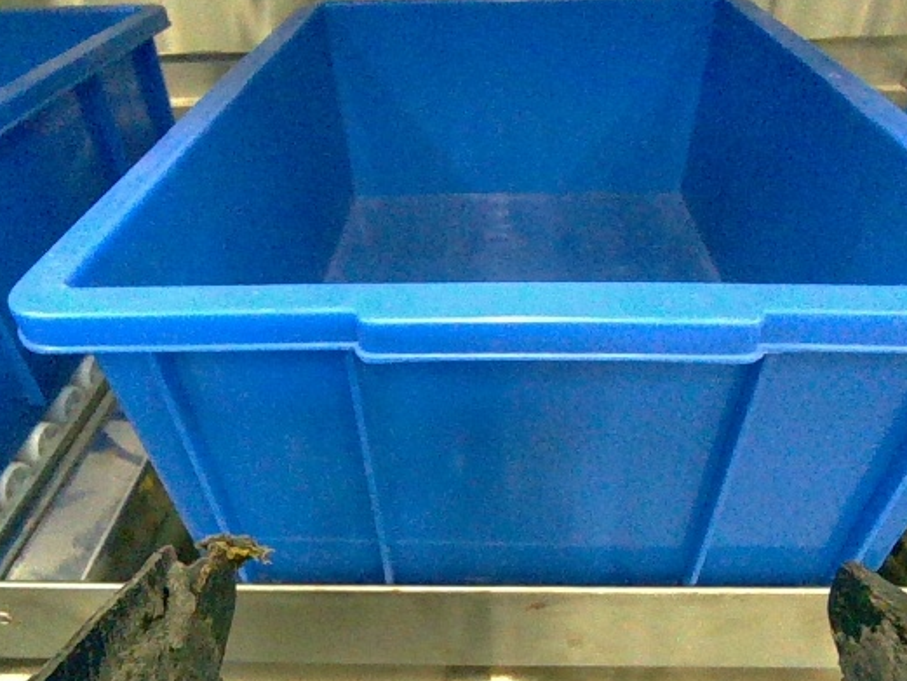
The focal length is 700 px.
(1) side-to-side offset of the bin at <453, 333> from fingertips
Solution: Left by 15 mm.
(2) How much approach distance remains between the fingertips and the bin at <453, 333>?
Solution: 110 mm.
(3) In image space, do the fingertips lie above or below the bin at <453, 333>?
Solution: Below.
